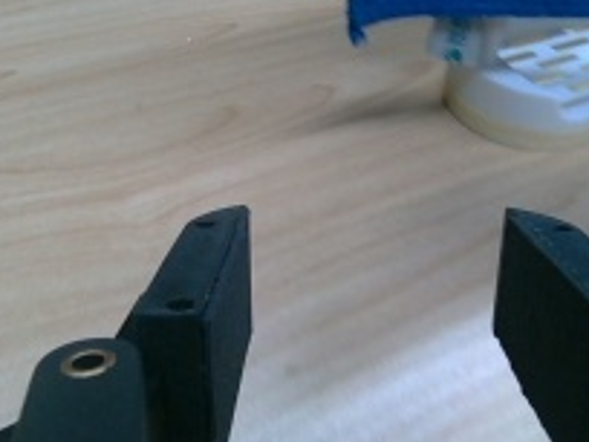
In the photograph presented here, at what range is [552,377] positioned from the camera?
0.083 meters

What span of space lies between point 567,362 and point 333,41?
232mm

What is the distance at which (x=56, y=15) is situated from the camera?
294 mm

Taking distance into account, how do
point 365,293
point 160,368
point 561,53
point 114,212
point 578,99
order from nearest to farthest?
1. point 160,368
2. point 365,293
3. point 114,212
4. point 578,99
5. point 561,53

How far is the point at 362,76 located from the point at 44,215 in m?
0.140

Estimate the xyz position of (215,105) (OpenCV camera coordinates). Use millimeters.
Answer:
(-31, -46, 251)

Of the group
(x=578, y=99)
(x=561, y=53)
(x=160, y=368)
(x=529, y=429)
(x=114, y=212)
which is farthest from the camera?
(x=561, y=53)

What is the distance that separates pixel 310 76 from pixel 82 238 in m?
0.120

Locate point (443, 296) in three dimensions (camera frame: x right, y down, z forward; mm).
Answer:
(45, 23, 189)

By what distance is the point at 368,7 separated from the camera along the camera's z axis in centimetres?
20.5

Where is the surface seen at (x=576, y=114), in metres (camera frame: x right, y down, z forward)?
(0.104, -0.039, 0.228)

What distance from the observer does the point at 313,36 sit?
291 mm

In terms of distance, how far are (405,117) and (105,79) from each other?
0.407ft

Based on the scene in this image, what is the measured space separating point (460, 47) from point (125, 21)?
0.156m

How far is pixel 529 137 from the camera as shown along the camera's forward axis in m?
0.234

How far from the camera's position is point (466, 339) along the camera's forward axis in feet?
0.583

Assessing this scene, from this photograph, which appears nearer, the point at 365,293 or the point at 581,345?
the point at 581,345

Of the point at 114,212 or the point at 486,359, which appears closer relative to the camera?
the point at 486,359

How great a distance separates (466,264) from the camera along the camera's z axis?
0.198 metres

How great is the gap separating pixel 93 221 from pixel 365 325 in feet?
0.310

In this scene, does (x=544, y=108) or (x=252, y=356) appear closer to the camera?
(x=252, y=356)

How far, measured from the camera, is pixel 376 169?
22.8 centimetres

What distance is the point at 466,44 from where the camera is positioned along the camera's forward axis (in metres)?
0.229
